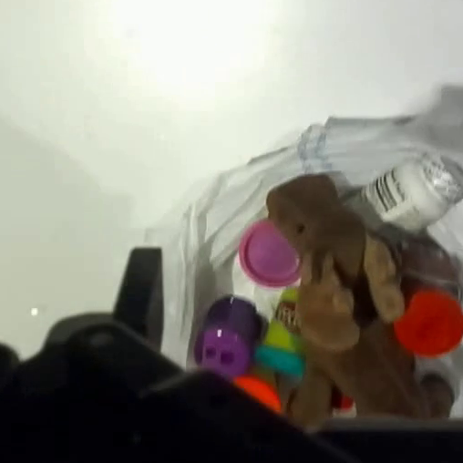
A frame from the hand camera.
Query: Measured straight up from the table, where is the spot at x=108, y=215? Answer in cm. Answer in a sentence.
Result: It's 0.0 cm up.
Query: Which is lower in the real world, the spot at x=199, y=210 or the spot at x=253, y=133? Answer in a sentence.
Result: It's the spot at x=253, y=133.
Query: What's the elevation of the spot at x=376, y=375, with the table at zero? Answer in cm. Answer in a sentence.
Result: It's 10.4 cm up.
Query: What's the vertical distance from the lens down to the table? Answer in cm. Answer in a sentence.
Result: It's 50.8 cm up.
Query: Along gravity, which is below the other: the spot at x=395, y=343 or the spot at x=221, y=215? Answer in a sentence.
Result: It's the spot at x=221, y=215.
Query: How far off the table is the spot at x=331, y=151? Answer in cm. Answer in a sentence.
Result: It's 7.2 cm up.
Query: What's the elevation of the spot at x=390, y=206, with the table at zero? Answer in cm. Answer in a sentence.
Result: Its height is 6.1 cm.
